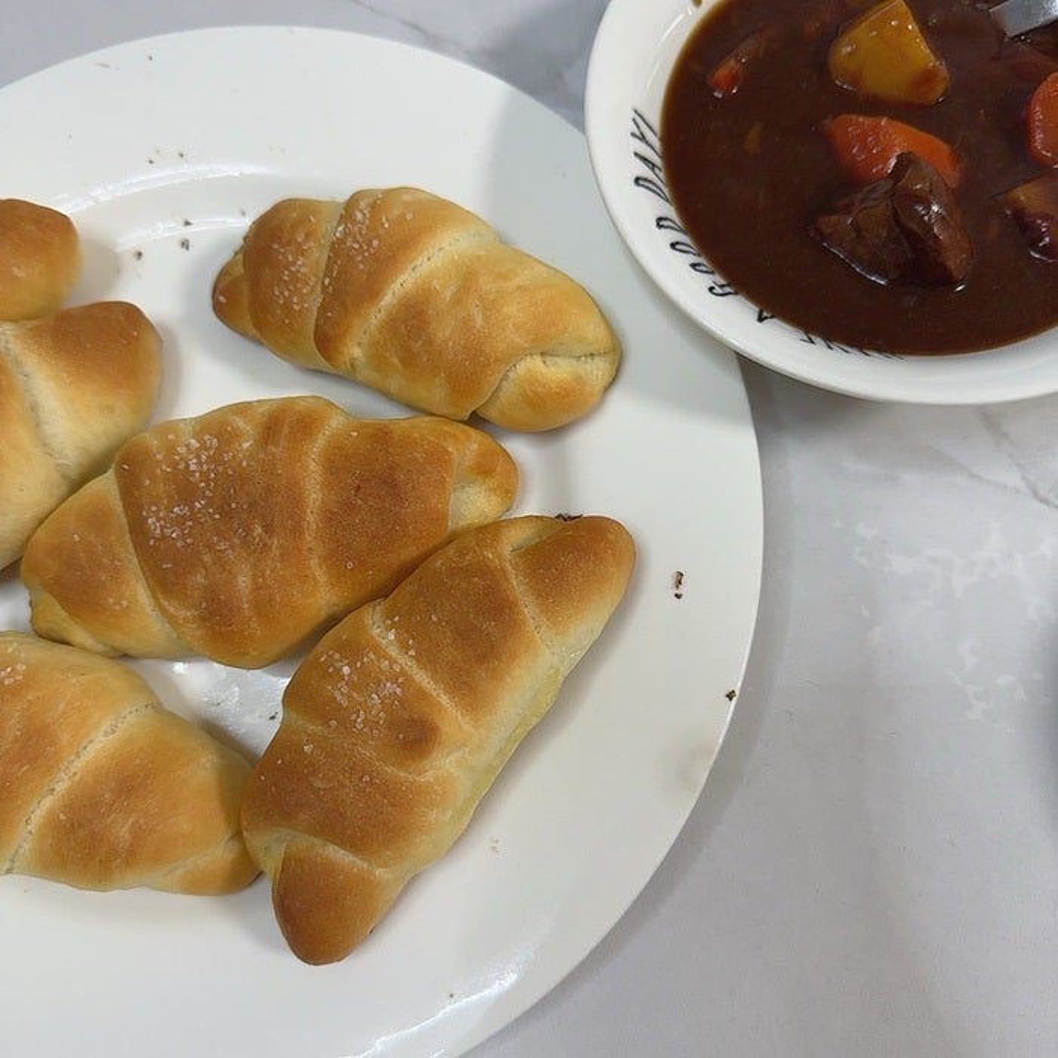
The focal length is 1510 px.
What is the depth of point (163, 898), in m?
0.373
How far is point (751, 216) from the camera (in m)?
0.364
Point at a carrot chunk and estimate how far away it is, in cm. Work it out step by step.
Location: (884, 147)
Edge pixels: (824, 132), (957, 160)
Size in the image = √((957 - 824)² + (160 - 132)²) = 136 px
True size ≈ 3.3 cm
Depth = focal length · true size / size in the image = 1510 · 3.3 / 136 = 36.6 cm
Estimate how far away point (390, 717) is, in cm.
36.0
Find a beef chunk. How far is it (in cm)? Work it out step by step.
Location: (901, 228)
Edge pixels: (818, 218), (969, 238)
Size in the image = √((969 - 818)² + (238 - 218)²) = 152 px
True size ≈ 3.5 cm
Depth = focal length · true size / size in the image = 1510 · 3.5 / 152 = 34.8 cm
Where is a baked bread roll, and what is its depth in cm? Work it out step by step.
Location: (253, 528)
Edge pixels: (30, 591), (511, 460)
Size in the image = √((511 - 30)² + (591 - 460)²) = 499 px
True size ≈ 12.4 cm
Depth = focal length · true size / size in the image = 1510 · 12.4 / 499 = 37.5 cm
